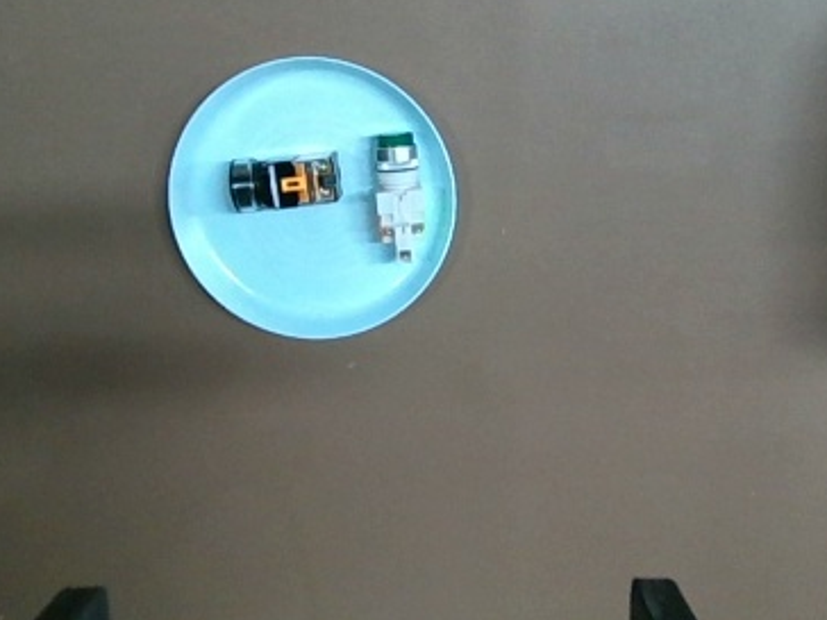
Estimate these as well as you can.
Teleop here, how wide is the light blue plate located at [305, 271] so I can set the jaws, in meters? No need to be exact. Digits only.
0.19
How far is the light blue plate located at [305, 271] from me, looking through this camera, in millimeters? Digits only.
596
